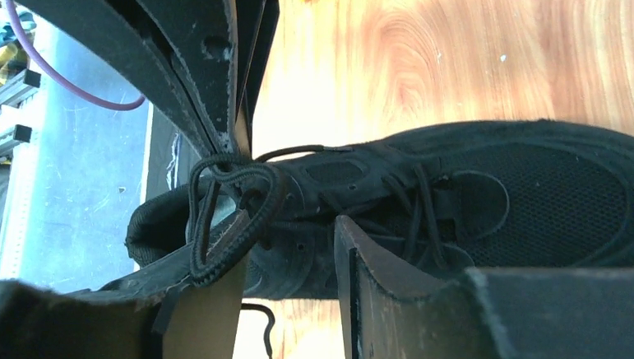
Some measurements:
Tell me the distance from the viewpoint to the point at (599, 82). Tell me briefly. Along the camera's viewing axis, the point at (599, 82) is 19.3 cm out.
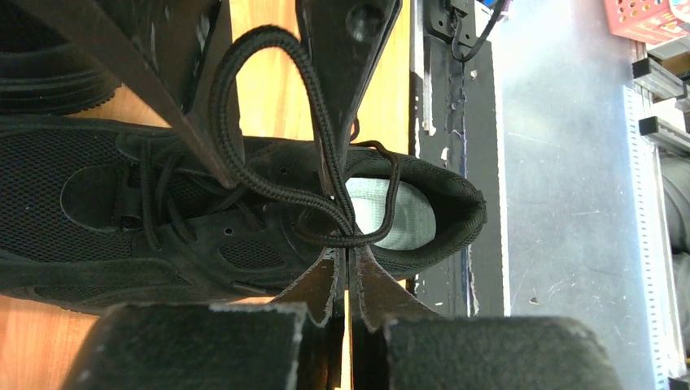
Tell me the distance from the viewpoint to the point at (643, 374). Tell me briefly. Along the camera's viewing axis, the point at (643, 374) is 50.2 cm out.
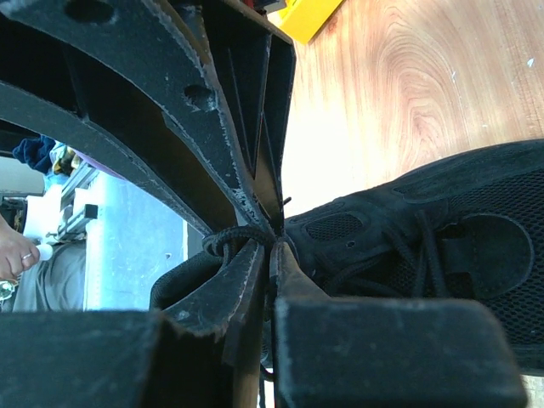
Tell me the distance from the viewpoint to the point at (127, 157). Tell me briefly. Along the camera's viewing axis, the point at (127, 157) is 11.5 cm out.
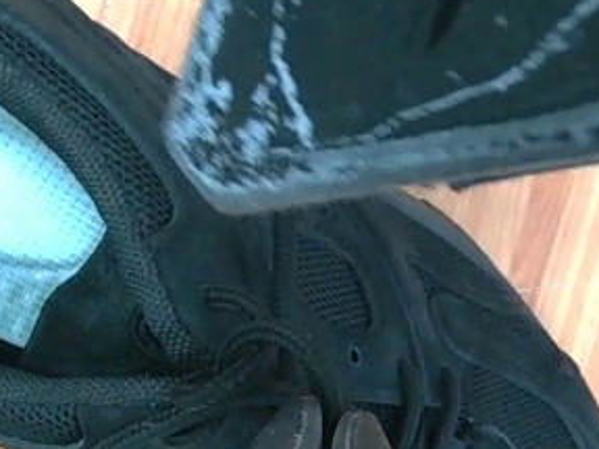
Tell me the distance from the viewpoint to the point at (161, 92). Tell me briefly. Along the camera's viewing axis, the point at (161, 92) is 17.8 cm out.
